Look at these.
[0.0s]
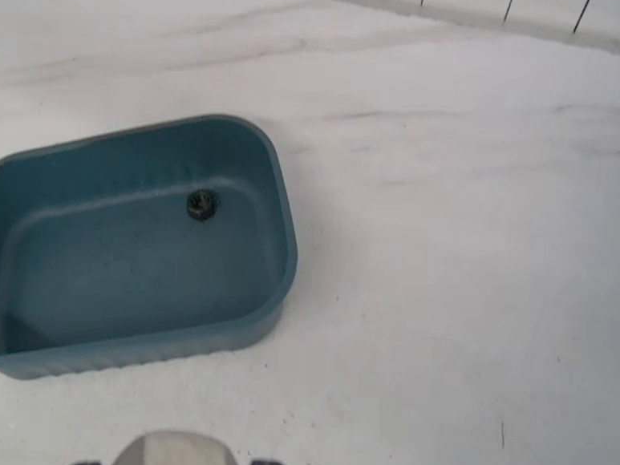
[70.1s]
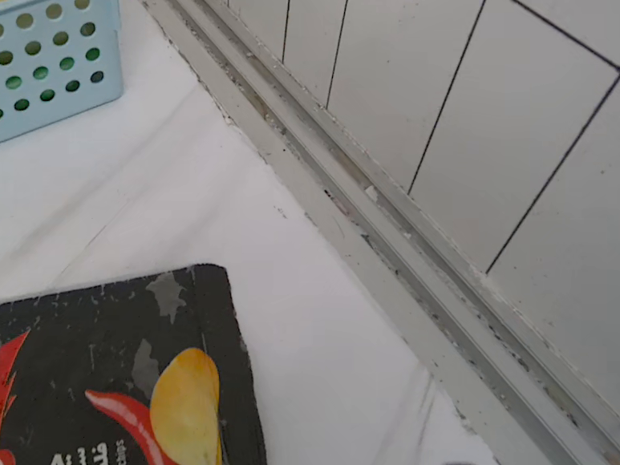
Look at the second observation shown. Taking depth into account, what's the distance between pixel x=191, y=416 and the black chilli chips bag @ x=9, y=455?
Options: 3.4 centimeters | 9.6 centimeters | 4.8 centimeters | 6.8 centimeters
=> 6.8 centimeters
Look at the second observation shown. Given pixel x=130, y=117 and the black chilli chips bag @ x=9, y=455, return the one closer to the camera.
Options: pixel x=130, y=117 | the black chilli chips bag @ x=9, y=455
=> the black chilli chips bag @ x=9, y=455
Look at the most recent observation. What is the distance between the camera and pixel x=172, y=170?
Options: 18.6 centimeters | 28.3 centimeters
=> 28.3 centimeters
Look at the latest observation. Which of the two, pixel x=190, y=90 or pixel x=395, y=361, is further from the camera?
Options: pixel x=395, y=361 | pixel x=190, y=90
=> pixel x=190, y=90
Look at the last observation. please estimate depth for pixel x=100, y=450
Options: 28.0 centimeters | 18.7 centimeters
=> 18.7 centimeters
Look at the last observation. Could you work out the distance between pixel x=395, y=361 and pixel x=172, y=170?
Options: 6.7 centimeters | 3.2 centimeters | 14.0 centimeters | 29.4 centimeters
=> 14.0 centimeters
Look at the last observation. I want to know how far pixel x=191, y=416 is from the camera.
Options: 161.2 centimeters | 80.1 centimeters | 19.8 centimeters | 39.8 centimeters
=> 19.8 centimeters
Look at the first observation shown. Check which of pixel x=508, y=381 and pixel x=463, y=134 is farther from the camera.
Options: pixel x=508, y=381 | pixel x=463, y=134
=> pixel x=463, y=134
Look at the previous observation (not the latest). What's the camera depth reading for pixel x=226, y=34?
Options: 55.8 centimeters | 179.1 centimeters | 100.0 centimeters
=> 55.8 centimeters
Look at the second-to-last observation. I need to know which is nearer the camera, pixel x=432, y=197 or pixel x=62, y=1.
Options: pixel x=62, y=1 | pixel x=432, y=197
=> pixel x=432, y=197
